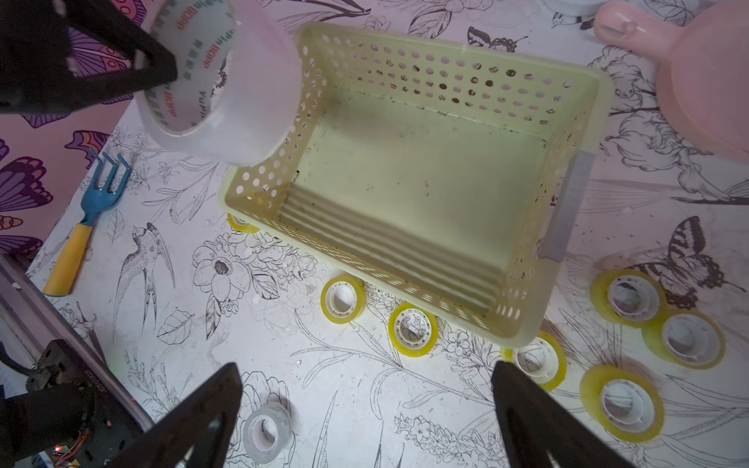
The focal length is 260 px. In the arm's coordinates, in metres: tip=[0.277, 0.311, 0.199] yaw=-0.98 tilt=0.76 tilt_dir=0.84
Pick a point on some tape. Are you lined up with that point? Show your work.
Tape: pixel (622, 402)
Where the gripper would land if lowered straight down: (410, 332)
Gap right in the picture ≈ 0.178 m
Gap up in the picture ≈ -0.048 m
Picture right, in the arm's axes = (cos(yaw), sin(yaw)) = (cos(-0.98), sin(-0.98)) = (0.557, -0.830)
Picture up, in the arm's axes = (-sin(yaw), cos(yaw)) = (0.830, 0.557)
Move = gap right × picture right + gap up × picture up = 0.178 × (0.557, -0.830) + (-0.048) × (0.830, 0.557) = (0.059, -0.174) m
Goal = tip + move = (0.277, 0.311) + (0.059, -0.174) = (0.336, 0.137) m
Length of the move = √(0.059² + (-0.174)²) = 0.184 m
Lined up (within 0.02 m)? 0.184 ≥ 0.02, so no
